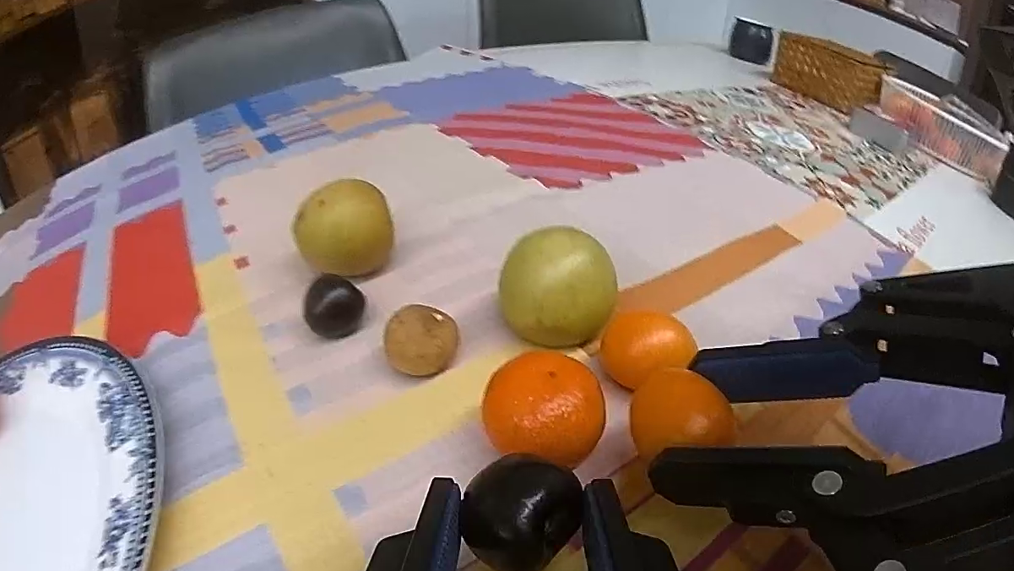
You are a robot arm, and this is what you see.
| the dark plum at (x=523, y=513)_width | 0.03 m. |
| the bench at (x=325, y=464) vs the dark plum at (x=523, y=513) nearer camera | The dark plum. |
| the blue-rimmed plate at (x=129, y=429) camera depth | 0.16 m. |
